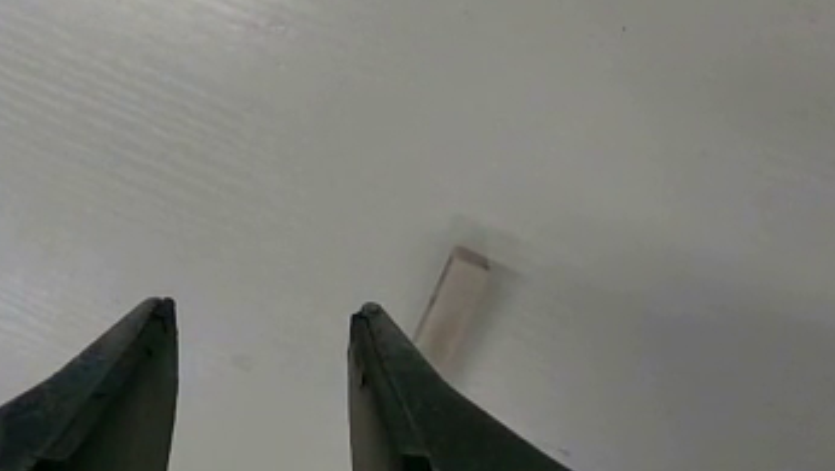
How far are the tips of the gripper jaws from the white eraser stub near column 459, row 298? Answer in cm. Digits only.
15.3

